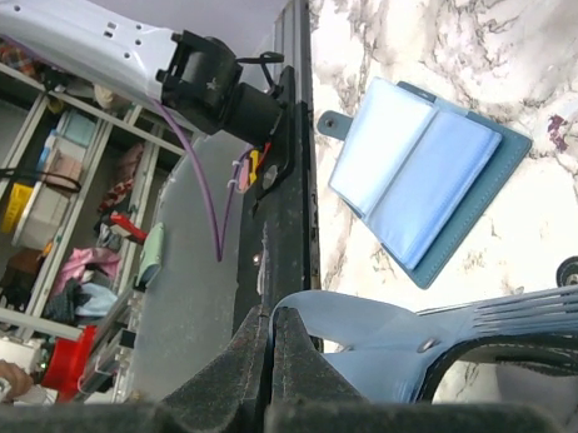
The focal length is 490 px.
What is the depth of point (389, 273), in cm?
33.3
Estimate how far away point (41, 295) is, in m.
2.081
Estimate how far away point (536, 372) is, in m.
0.218
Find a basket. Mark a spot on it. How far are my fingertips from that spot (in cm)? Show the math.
Where the fingertips would meet: at (278, 320), depth: about 14.9 cm
Basket: at (20, 193), depth: about 221.5 cm
Forward = object depth - fingertip depth = 221.5 - 14.9 = 206.6 cm
Right of the fingertips: about -125.7 cm
Down from the fingertips: about -30.6 cm
Total distance = sqrt(forward^2 + right^2 + down^2) = sqrt(206.6^2 + (-125.7)^2 + (-30.6)^2) = 243.8 cm
